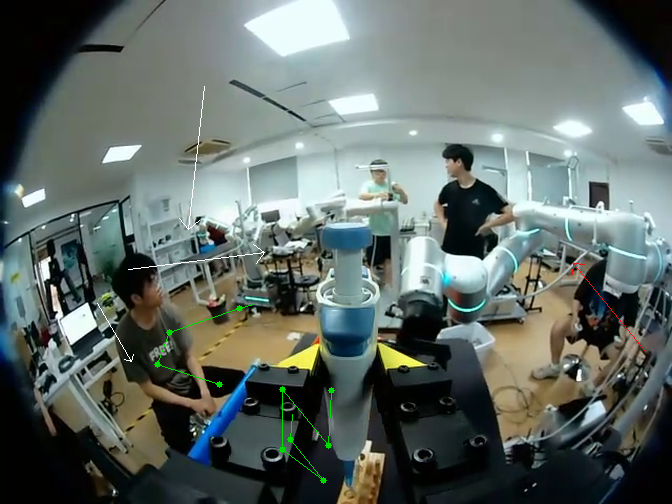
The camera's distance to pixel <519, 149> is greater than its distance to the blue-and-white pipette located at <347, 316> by 3.7 meters.
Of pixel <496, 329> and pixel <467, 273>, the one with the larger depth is pixel <496, 329>.
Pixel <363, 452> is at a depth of 0.3 meters.
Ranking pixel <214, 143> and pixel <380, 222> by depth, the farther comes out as pixel <214, 143>.
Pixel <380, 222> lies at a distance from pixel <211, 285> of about 2.4 meters.
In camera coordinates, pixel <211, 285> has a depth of 2.7 meters.
